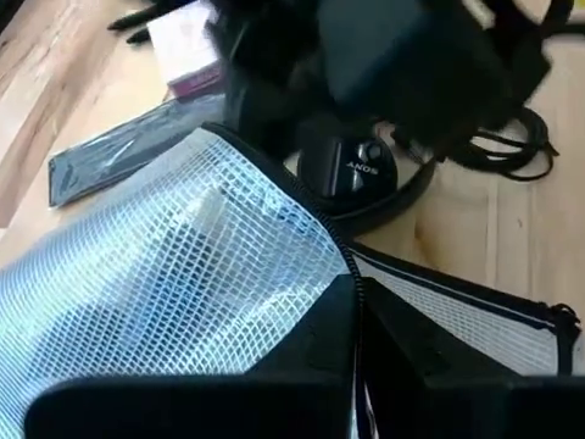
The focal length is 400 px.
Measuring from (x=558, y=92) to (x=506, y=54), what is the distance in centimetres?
21.9

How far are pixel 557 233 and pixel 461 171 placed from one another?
74mm

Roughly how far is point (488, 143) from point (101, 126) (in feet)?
1.086

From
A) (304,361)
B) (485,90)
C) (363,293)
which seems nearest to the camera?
(304,361)

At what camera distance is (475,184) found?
26.8cm

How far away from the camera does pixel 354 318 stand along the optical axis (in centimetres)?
7.8

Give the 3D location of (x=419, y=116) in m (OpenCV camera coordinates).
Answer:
(0.040, -0.032, 0.120)

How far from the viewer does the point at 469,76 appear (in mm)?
109

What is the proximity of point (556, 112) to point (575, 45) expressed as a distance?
0.072 meters

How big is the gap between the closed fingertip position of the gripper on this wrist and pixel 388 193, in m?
0.172

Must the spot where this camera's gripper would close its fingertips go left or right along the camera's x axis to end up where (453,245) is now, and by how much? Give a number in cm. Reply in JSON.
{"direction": "right", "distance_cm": 8.9}

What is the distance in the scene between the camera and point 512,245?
244 millimetres

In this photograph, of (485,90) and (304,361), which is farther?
(485,90)

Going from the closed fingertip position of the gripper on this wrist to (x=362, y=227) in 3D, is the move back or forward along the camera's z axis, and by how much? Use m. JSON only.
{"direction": "forward", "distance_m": 0.160}

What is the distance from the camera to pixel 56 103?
399 millimetres

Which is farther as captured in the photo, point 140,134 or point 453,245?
point 140,134

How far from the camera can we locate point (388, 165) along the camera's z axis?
27.1cm

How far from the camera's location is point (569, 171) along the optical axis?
25.7cm

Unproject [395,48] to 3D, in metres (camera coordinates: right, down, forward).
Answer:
(0.028, -0.047, 0.106)

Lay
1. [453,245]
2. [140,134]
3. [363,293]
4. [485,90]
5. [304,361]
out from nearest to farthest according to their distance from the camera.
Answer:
[304,361] → [363,293] → [485,90] → [453,245] → [140,134]

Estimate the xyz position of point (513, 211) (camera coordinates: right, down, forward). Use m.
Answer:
(0.148, -0.005, 0.254)

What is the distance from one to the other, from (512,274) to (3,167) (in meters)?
0.431

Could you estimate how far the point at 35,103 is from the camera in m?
0.406

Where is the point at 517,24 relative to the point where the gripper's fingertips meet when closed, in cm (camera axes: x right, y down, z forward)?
(5.4, -8.3, 1.3)

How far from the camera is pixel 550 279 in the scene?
23.0 cm

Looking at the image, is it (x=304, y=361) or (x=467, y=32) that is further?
(x=467, y=32)

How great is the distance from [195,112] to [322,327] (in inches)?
12.38
